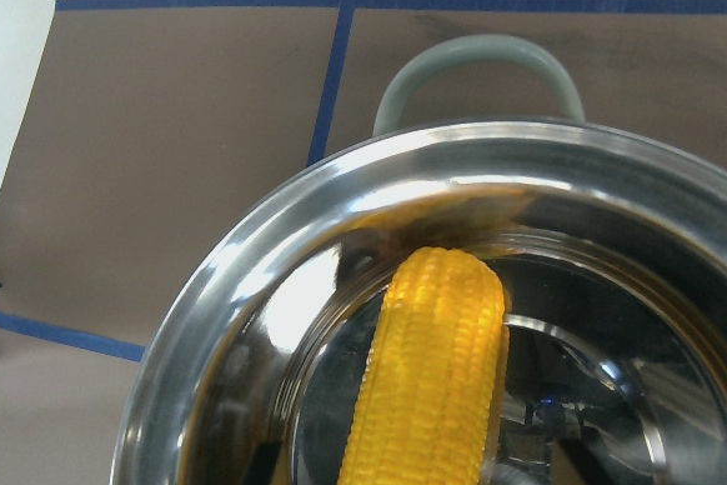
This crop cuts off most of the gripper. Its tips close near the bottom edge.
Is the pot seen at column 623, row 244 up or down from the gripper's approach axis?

Shift up.

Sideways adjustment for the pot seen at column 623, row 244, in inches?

About 2.9 inches to the right, I think.

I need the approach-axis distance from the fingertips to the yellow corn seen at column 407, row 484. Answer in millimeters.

Roughly 37 millimeters ahead of the tips.

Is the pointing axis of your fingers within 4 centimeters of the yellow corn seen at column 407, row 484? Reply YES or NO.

YES

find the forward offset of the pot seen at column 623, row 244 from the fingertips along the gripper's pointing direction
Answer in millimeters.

Around 40 millimeters forward.

